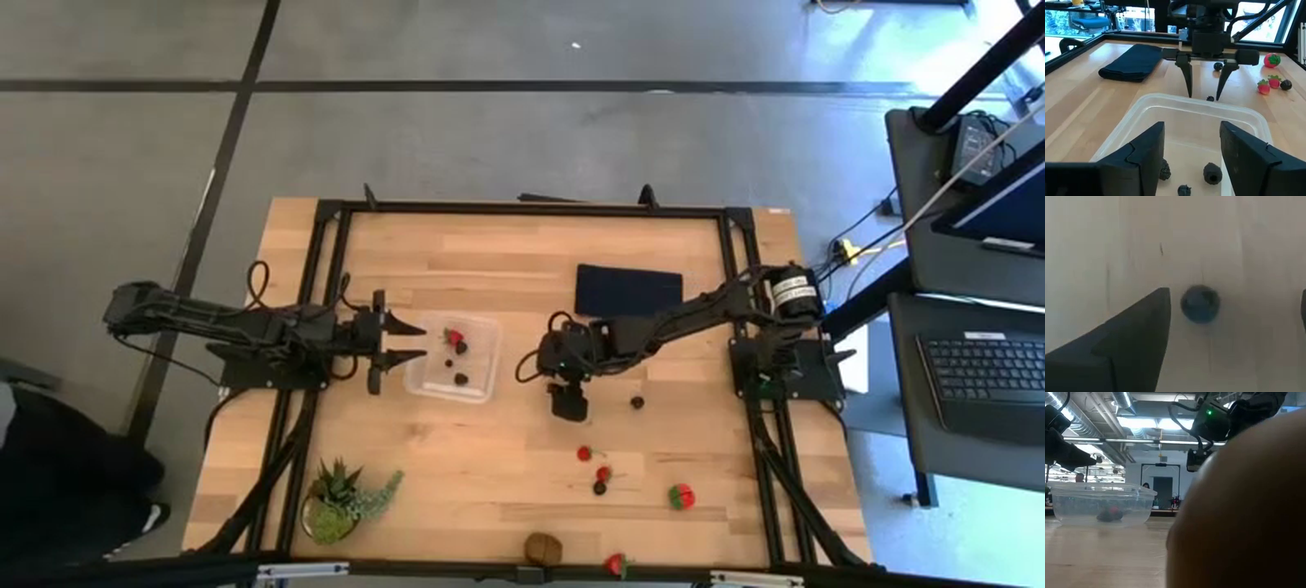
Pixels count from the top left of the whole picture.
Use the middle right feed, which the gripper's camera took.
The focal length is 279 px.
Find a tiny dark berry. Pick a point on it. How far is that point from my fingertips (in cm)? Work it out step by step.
Where the fingertips would meet: pixel (1241, 306), depth ~ 10.9 cm
Tiny dark berry: pixel (1200, 304), depth ~ 11.3 cm
Ahead = object depth - fingertip depth = 11.3 - 10.9 = 0.4 cm
Right of the fingertips ~ -1.6 cm
Down from the fingertips ~ 0.0 cm
Total distance = sqrt(ahead**2 + right**2 + down**2) = sqrt(0.4**2 + (-1.6)**2 + 0.0**2) = 1.6 cm
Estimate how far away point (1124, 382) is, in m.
0.061
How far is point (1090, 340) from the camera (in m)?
0.063
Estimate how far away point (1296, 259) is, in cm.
11.5
